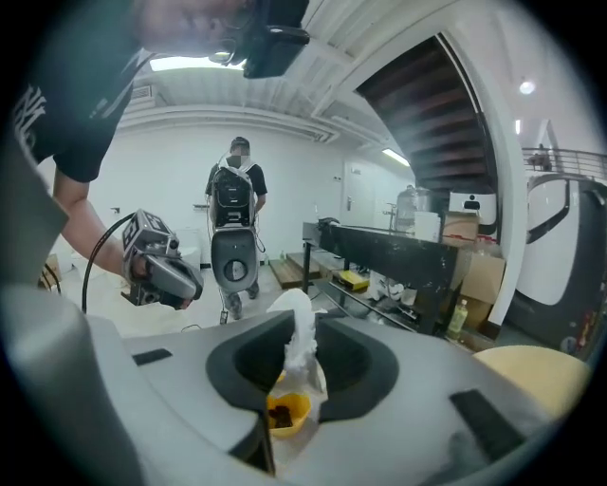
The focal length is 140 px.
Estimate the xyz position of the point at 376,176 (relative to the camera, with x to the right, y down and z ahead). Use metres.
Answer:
(1.898, -1.616, 3.216)

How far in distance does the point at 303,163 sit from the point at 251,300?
245.1 centimetres

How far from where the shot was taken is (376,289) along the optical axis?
849 millimetres

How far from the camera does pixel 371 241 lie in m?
0.51

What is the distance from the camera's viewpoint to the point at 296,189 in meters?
2.59

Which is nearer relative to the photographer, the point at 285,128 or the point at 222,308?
the point at 222,308

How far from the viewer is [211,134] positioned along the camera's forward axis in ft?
6.20

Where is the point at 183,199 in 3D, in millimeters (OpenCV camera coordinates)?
(-1874, -654, 1911)

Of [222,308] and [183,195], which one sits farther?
[183,195]

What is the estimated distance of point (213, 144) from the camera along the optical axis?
1.95 m

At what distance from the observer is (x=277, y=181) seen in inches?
96.21

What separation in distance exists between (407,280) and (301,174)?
2612mm

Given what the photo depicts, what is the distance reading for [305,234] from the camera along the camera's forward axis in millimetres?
1080

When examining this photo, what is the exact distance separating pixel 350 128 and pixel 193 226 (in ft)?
10.21

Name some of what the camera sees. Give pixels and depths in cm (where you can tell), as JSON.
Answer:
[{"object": "black bench", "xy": [398, 252], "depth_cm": 39.9}, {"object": "orange bin", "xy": [284, 415]}, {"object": "crumpled white tissue", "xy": [301, 327]}, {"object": "backpack", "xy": [235, 199]}]

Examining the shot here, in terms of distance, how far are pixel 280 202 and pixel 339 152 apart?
5.676 feet

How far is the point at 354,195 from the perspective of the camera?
10.043 feet

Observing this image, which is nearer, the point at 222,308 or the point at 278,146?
the point at 222,308
